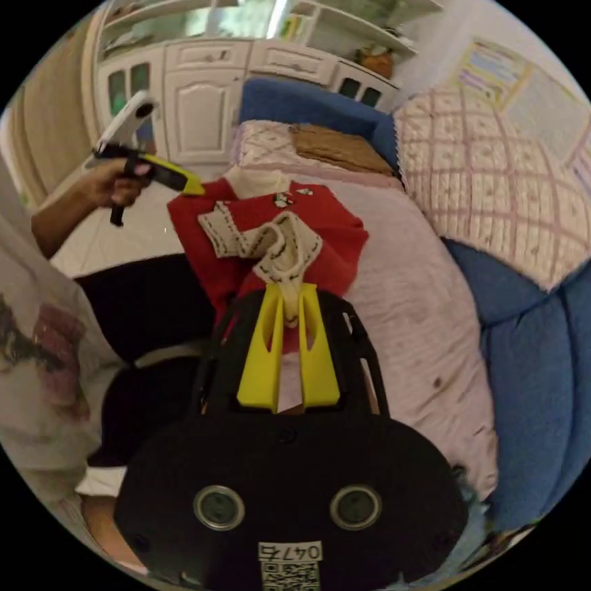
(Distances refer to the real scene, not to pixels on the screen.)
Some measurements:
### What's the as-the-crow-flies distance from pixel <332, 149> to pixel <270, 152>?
About 50.3 cm, straight-line.

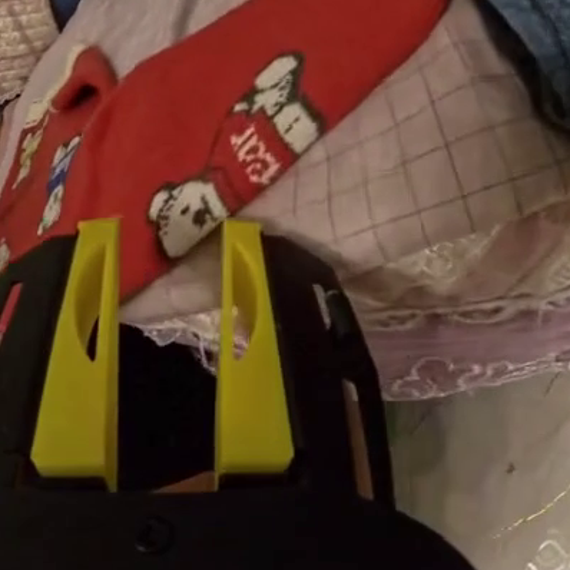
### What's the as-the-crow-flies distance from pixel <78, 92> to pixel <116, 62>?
About 11.2 cm, straight-line.

